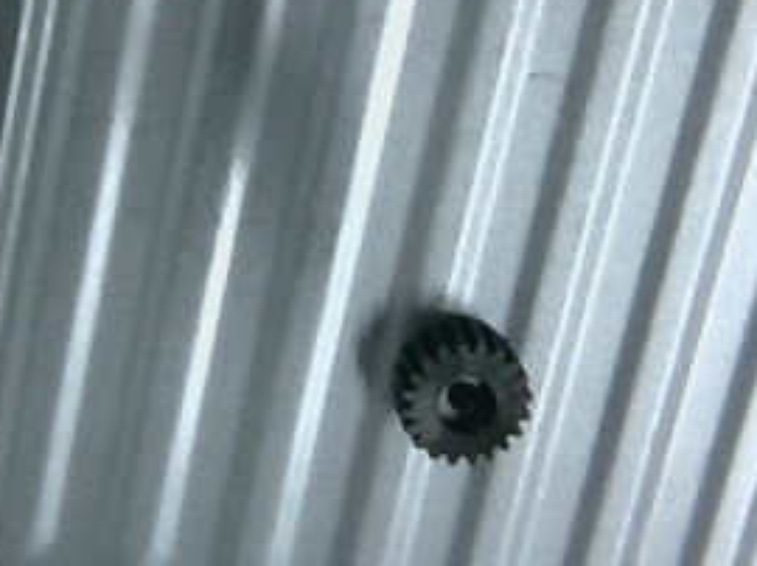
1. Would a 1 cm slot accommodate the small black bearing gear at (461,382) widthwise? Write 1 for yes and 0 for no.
0
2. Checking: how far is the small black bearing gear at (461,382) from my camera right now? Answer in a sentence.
The small black bearing gear at (461,382) sits 21.1 cm from the camera.
